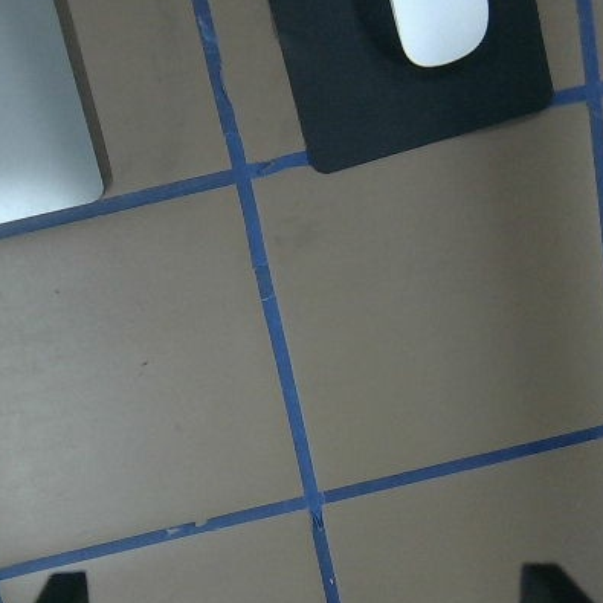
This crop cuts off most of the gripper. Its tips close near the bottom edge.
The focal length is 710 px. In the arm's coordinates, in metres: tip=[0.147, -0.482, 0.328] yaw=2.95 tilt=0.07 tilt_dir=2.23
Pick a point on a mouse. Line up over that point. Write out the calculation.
Mouse: pixel (422, 11)
Spot straight below the gripper: (244, 344)
Gap right in the image ≈ 0.108 m
Gap up in the image ≈ 0.202 m
Image right, in the arm's axes = (cos(yaw), sin(yaw)) = (cos(2.95), sin(2.95)) = (-0.982, 0.190)
Image up, in the arm's axes = (-sin(yaw), cos(yaw)) = (-0.190, -0.982)
Move = gap right × image right + gap up × image up = 0.108 × (-0.982, 0.190) + 0.202 × (-0.190, -0.982) = (-0.144, -0.178) m
Target = tip + move = (0.147, -0.482) + (-0.144, -0.178) = (0.003, -0.660) m
Length of the move = √((-0.144)² + (-0.178)²) = 0.229 m
Lined up already (within 0.02 m)? 0.229 ≥ 0.02, so no
